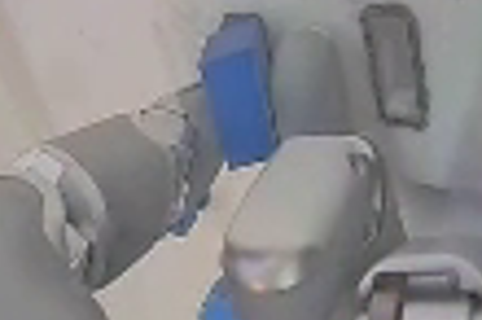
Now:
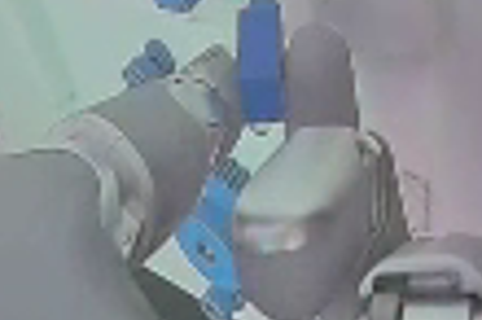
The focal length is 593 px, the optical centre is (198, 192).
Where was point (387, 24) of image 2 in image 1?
[476, 162]
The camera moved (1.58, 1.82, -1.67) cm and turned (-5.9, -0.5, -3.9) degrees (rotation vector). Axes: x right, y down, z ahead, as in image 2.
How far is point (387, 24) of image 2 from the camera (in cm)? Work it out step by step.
Match in image 1: (476, 162)
Lens distortion: too large to triangulate
Depth by eye ≈ 13.1 cm
